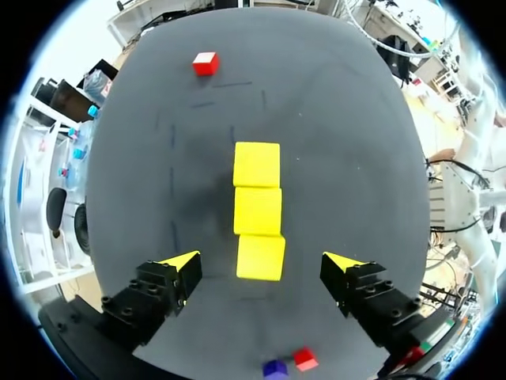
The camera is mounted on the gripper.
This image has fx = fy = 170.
I need the width of the small yellow cube at column 257, row 207.
=> Around 1.2 inches, I'd say.
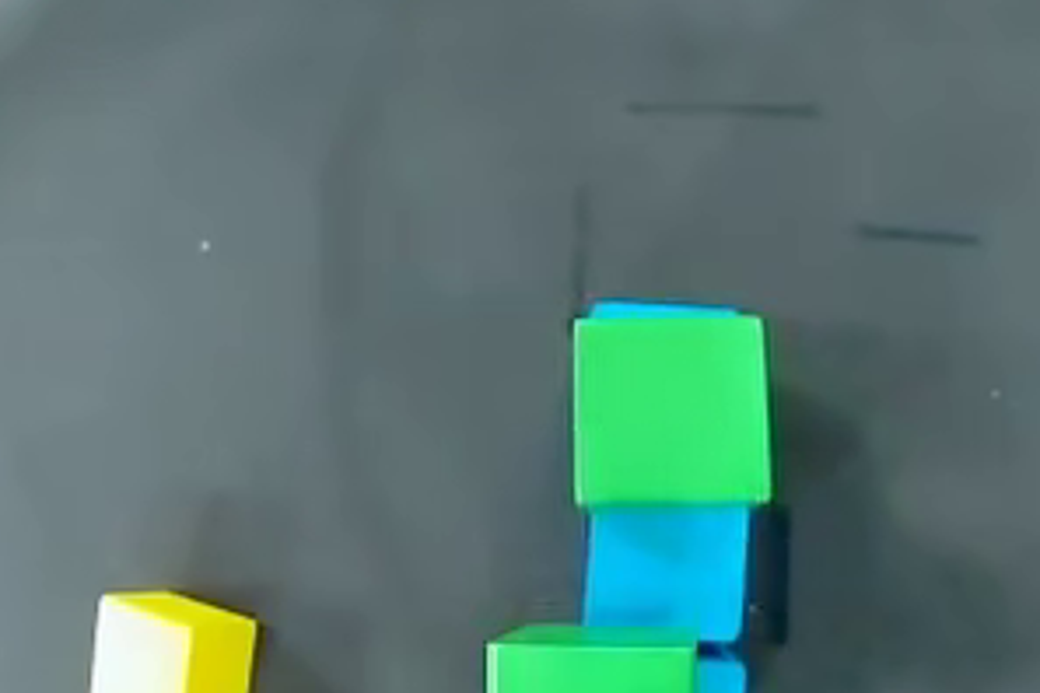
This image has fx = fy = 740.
I need the width of the green cube at column 670, row 390.
=> Around 1.1 inches, I'd say.
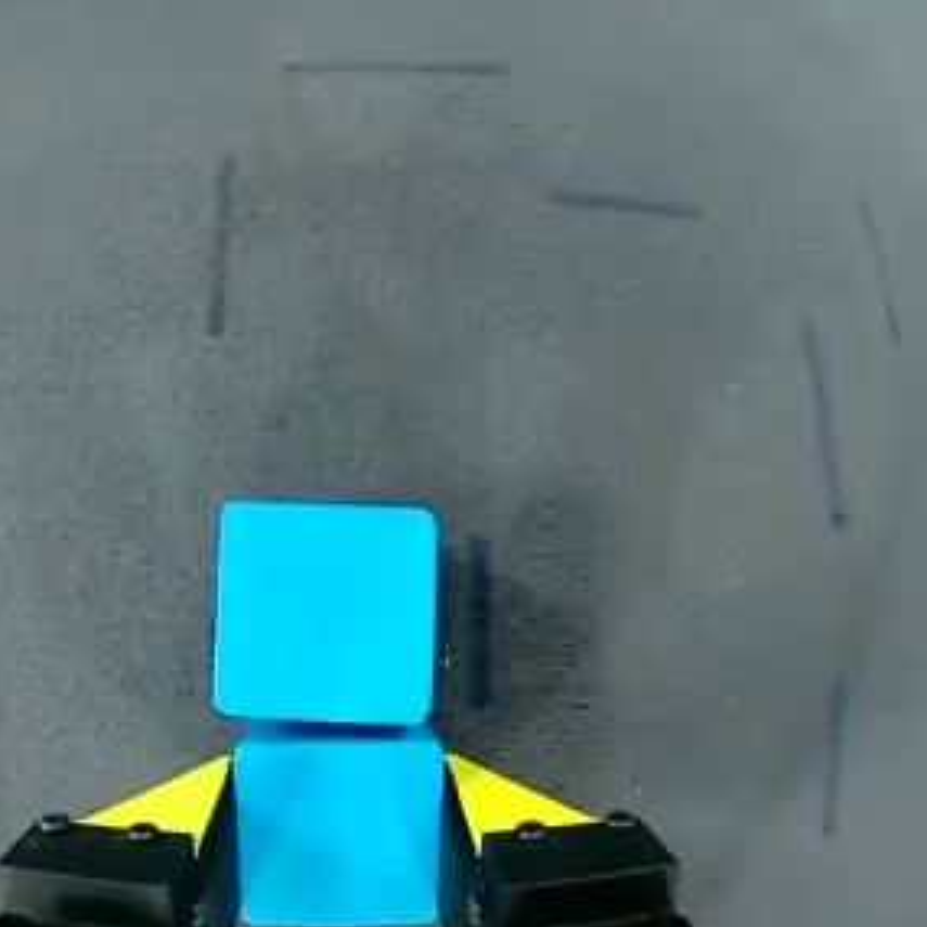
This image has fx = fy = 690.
I need the width of the plain blue cube at column 323, row 580.
=> Around 1.1 inches, I'd say.
